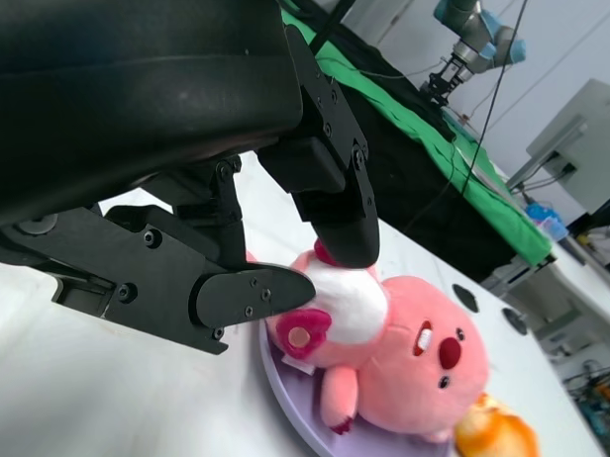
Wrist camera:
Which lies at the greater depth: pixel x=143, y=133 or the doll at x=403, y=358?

The doll at x=403, y=358

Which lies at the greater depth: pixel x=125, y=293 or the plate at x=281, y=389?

The plate at x=281, y=389

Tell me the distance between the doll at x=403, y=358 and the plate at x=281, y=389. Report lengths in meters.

Approximately 0.09 m

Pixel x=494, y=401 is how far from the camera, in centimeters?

Approximately 42 cm

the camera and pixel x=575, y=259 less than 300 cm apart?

Yes

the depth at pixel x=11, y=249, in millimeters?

Approximately 71 mm

